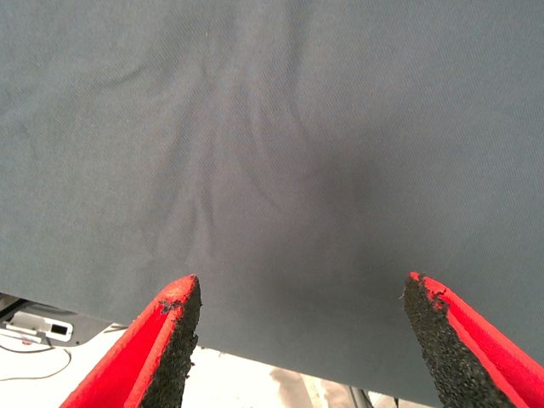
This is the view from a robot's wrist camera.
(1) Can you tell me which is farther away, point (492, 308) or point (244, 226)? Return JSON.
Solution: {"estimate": "point (492, 308)"}
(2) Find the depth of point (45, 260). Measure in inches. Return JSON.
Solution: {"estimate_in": 6.8}
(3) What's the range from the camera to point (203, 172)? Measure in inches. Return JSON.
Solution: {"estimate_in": 6.5}
